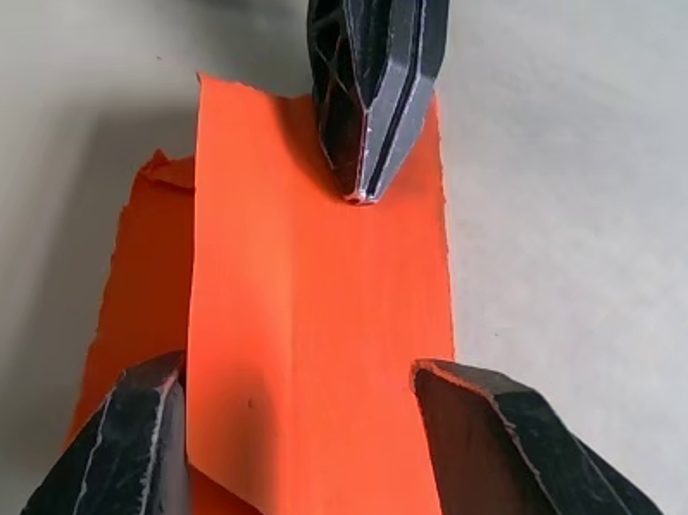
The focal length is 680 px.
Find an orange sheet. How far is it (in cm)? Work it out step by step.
Pixel: (319, 295)
Endpoints: (103, 297), (453, 350)
Apparent size = √((453 − 103)² + (350 − 297)²) = 354 px
True size ≈ 7.2 cm
Distance = focal length × true size ÷ apparent size = 680 × 7.2 ÷ 354 = 13.8 cm
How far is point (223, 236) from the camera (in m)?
0.12
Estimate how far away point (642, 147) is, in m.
0.22
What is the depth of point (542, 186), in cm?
18.5
